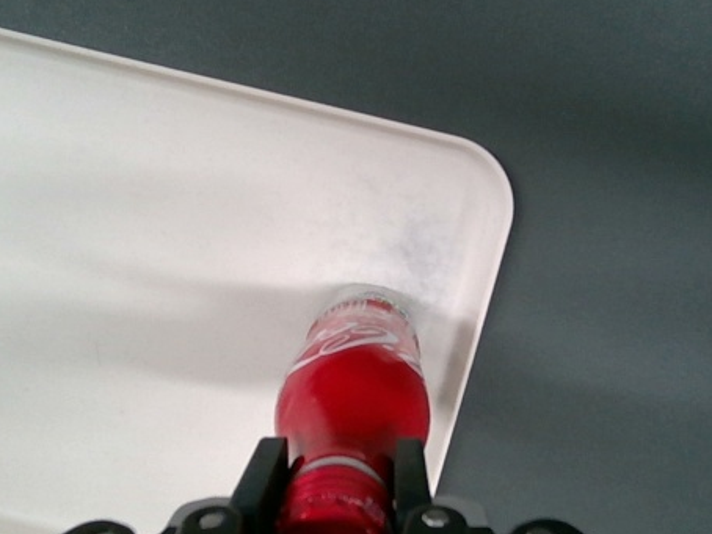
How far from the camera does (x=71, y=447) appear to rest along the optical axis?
1.104 ft

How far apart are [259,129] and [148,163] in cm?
5.9

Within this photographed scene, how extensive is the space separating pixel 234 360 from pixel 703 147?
26.0cm

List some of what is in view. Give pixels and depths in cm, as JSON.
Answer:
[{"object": "small red coke bottle", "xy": [348, 429], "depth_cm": 16.4}]

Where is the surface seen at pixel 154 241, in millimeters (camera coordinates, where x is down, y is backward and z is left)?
(-13, -312, 103)

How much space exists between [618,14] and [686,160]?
7.8 cm

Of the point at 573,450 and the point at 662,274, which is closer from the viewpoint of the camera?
the point at 662,274

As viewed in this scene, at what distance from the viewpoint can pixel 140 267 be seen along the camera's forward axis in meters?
0.315

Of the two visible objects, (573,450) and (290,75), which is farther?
(573,450)

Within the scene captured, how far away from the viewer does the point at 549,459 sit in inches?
12.77

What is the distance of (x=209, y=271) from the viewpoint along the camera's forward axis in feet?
1.030

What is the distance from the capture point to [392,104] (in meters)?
0.293

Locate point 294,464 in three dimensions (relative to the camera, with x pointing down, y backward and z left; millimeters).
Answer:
(50, -152, 16)

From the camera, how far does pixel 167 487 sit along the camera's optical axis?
33.8 centimetres

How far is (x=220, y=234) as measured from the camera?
1.016ft

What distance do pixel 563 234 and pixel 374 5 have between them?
0.145 m

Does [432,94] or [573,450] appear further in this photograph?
[573,450]

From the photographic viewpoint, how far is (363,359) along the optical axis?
0.637 ft
